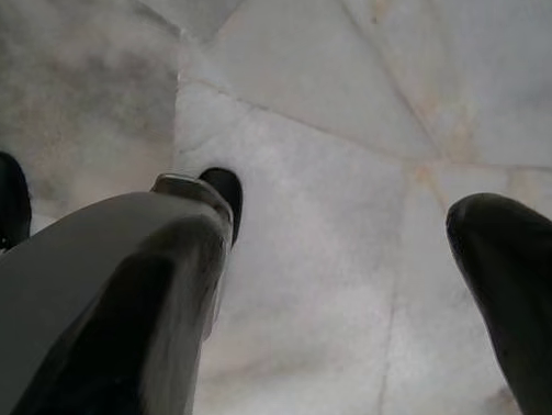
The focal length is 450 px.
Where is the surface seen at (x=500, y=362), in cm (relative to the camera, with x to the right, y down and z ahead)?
(4.4, 3.0, 8.6)

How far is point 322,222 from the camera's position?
63.0 centimetres

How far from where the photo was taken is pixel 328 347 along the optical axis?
650 millimetres

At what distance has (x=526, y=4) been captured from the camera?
617 millimetres

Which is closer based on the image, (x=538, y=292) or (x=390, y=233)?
(x=538, y=292)

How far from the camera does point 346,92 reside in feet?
2.01

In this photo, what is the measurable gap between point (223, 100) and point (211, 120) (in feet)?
0.10

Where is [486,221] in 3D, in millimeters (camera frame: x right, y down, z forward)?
(42, 3, 89)

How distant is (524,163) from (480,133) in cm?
7.9

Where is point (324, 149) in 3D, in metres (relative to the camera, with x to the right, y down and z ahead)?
(0.067, -0.079, 0.620)

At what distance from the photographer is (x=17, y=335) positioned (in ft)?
0.30

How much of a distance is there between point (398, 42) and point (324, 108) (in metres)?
0.14

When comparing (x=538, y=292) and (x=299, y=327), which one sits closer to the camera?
(x=538, y=292)

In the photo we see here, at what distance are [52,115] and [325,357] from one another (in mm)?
510

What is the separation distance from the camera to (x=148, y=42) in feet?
1.94

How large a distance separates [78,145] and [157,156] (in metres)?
0.11

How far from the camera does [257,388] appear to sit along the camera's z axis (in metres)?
0.65

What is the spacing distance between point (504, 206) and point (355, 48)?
565mm

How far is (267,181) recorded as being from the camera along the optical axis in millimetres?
619

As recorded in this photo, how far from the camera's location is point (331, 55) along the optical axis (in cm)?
60.8
